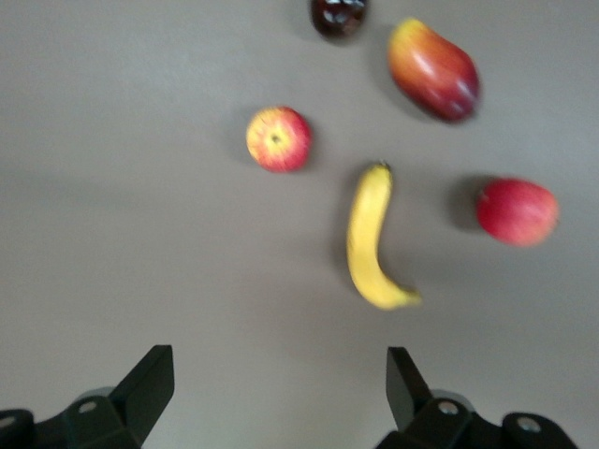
Query: A caption banner slides in from one edge of the photo. From which edge, top or bottom, must it come to cover the banana at (372,239) before the apple at (278,139)?
Result: Bottom
Query: Looking from the bottom of the picture upward, is the banana at (372,239) seen later than the apple at (278,139)?
Result: No
Query: If objects are stored in an array ordered by image column, with index 0 at the left, which gets index 0: the apple at (278,139) or the banana at (372,239)?
Result: The apple
Query: To guard the banana at (372,239) against a sideways collision with the apple at (278,139), on which side of the banana at (372,239) should a bumper go, left or right?
Result: Left
